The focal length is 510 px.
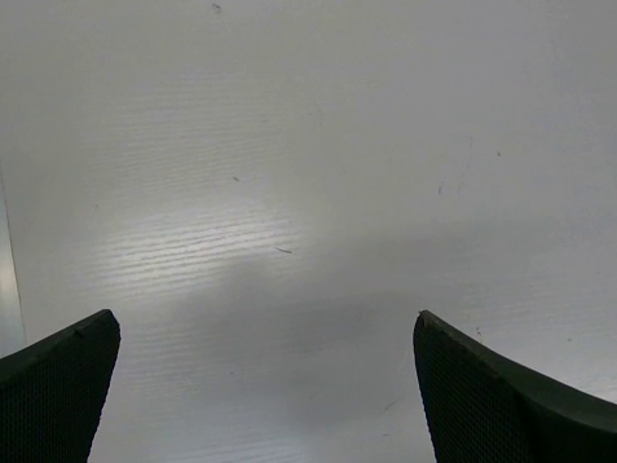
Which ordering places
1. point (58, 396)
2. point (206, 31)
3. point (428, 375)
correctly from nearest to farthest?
1. point (58, 396)
2. point (428, 375)
3. point (206, 31)

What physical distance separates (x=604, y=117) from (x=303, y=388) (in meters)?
0.285

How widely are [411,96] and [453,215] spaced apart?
0.085 meters

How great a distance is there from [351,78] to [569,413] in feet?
0.991

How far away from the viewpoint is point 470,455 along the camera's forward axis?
0.332ft

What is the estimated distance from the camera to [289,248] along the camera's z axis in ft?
1.095

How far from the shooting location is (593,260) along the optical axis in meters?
0.365

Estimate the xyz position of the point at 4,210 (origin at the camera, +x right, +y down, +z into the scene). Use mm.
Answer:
(-191, -14, 310)

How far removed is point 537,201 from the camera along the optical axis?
0.362 m

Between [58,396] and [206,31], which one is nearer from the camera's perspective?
[58,396]

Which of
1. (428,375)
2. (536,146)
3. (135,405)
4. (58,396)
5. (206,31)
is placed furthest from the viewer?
(536,146)

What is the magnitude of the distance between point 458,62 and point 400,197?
102 millimetres

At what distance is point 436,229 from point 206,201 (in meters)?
0.155

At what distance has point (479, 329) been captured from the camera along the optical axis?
34.9 cm

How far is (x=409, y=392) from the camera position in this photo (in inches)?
13.36

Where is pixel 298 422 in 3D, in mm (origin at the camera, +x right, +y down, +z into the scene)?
(-7, 125, 327)

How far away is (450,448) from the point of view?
112 mm

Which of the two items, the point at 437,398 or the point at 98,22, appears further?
the point at 98,22

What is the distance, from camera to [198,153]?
33.0 cm

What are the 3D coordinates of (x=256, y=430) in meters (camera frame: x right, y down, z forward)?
(-0.034, 0.129, 0.323)

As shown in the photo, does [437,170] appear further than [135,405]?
Yes

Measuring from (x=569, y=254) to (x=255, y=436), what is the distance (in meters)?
0.250

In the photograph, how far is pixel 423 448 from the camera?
1.109 feet
